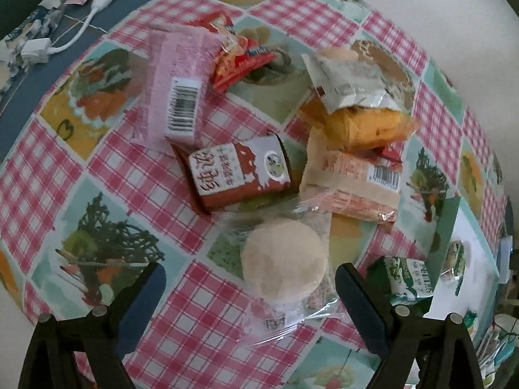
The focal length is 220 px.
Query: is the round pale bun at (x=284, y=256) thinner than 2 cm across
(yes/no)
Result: No.
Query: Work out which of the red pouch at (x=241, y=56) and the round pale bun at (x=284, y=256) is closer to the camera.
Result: round pale bun
